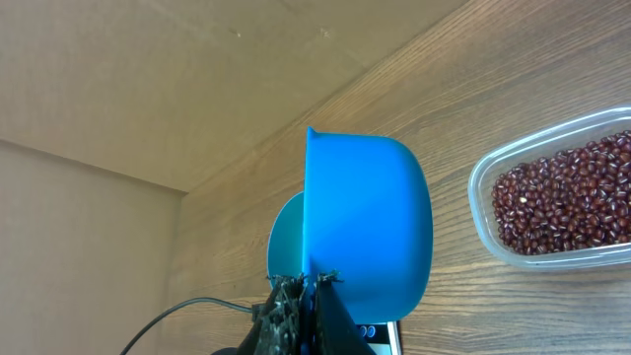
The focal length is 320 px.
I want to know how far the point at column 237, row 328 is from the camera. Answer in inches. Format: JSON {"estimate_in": 26.7}
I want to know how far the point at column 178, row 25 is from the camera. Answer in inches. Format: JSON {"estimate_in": 20.0}
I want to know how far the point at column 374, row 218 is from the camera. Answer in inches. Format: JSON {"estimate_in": 4.0}
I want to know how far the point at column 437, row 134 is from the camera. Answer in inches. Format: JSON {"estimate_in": 17.7}
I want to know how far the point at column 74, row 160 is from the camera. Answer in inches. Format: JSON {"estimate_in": 37.5}
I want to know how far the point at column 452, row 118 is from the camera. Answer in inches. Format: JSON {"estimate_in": 17.3}
